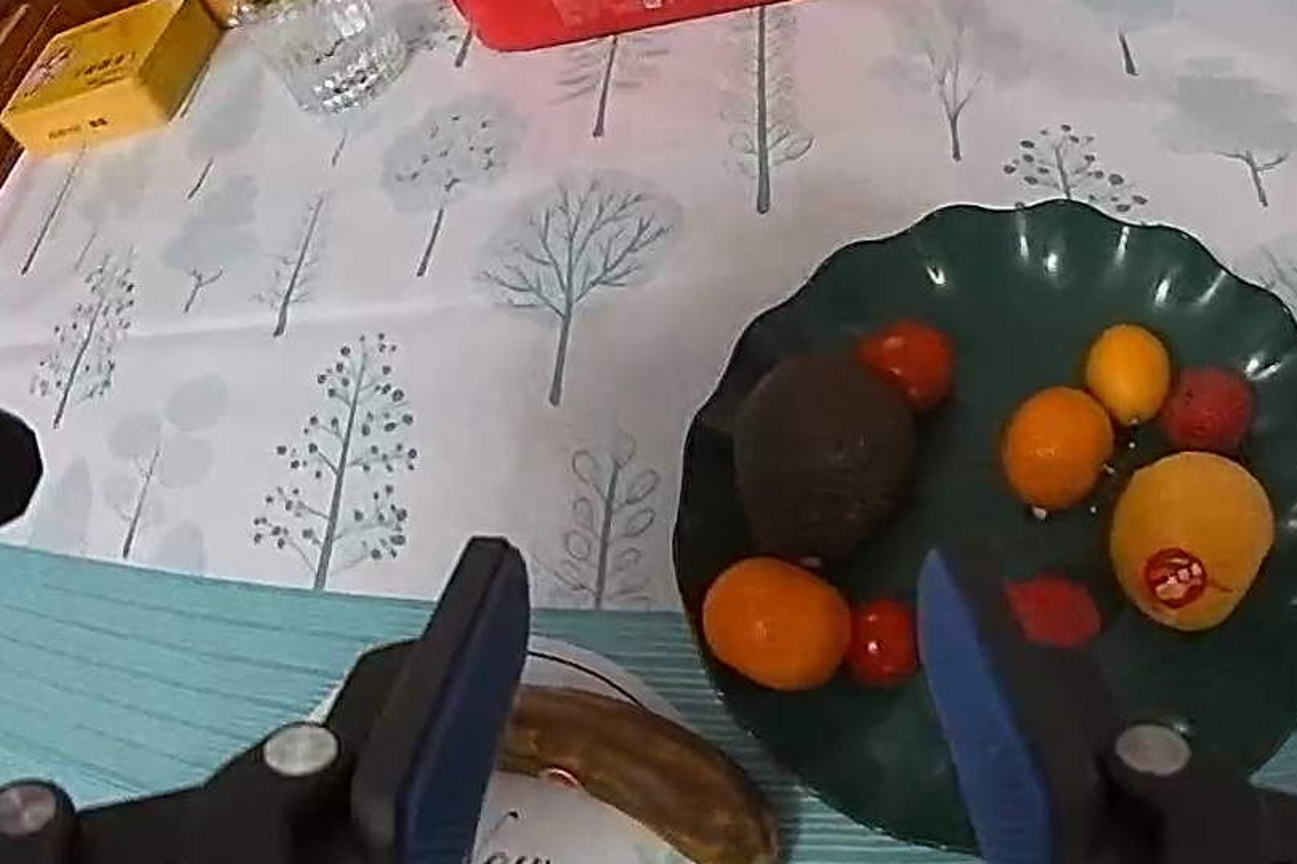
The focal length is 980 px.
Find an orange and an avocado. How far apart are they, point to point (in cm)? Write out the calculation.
Orange: pixel (776, 622), depth ~ 28.4 cm
Avocado: pixel (820, 428), depth ~ 30.9 cm
Difference in the image plane ~ 5.8 cm
Depth difference = 30.9 - 28.4 = 2.5 cm
Total distance = sqrt(difference in the image plane**2 + depth difference**2) = sqrt(5.8**2 + 2.5**2) = 6.3 cm
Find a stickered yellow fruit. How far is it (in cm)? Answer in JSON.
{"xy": [1195, 515], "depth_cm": 26.6}
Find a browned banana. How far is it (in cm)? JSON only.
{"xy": [606, 746], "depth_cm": 28.7}
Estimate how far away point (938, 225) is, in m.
0.379
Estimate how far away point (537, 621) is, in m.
0.352
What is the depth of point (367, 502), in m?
0.398
